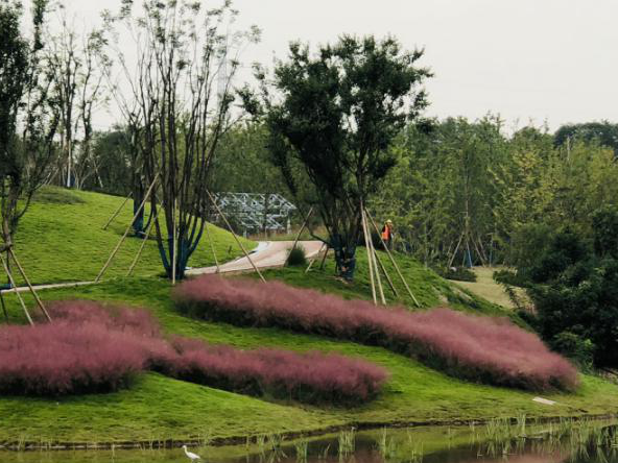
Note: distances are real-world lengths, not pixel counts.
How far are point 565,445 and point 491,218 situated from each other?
53513 mm

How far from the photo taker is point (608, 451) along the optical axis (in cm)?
2433

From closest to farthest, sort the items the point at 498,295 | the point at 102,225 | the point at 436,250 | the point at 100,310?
1. the point at 100,310
2. the point at 102,225
3. the point at 498,295
4. the point at 436,250

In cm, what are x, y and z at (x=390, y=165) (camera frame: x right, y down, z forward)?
(296, -241, 4053)

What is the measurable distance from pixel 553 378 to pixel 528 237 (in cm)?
1532

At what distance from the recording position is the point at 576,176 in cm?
6135

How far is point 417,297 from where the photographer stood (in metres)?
43.1

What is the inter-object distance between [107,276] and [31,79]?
12.7 m

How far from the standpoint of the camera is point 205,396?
25.4 meters

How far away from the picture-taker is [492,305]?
47.3 metres

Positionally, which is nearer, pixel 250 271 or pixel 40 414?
pixel 40 414

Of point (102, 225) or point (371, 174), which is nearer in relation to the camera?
point (371, 174)

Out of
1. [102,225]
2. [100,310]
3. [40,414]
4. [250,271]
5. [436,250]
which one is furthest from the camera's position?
[436,250]

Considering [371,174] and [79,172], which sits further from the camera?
[79,172]

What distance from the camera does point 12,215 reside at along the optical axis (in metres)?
29.7

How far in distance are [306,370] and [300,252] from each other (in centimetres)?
1663

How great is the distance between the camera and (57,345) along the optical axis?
24.5m

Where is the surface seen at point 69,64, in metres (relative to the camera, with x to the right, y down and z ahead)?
(-11.39, -7.96, 52.39)

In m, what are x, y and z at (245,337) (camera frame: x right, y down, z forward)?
(-1.79, 3.00, 31.64)

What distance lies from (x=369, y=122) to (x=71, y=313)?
565 inches

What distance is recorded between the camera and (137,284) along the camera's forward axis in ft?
115

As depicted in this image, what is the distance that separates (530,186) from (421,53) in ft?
101

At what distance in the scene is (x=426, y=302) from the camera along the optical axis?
42.8 m
